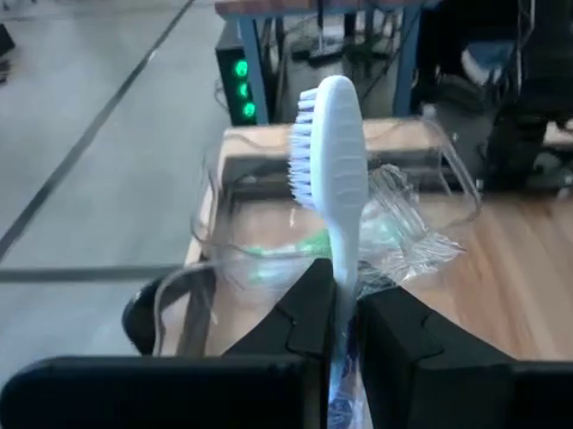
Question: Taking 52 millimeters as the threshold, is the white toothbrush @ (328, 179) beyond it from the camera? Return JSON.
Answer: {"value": true}

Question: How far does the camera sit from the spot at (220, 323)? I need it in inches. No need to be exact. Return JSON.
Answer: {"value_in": 15}

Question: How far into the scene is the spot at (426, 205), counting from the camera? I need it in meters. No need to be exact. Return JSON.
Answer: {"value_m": 0.47}

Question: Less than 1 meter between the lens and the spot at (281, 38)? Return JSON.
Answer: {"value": false}

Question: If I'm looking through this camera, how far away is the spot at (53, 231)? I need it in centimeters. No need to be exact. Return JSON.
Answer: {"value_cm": 183}

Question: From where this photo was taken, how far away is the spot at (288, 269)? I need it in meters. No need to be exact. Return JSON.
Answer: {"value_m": 0.39}

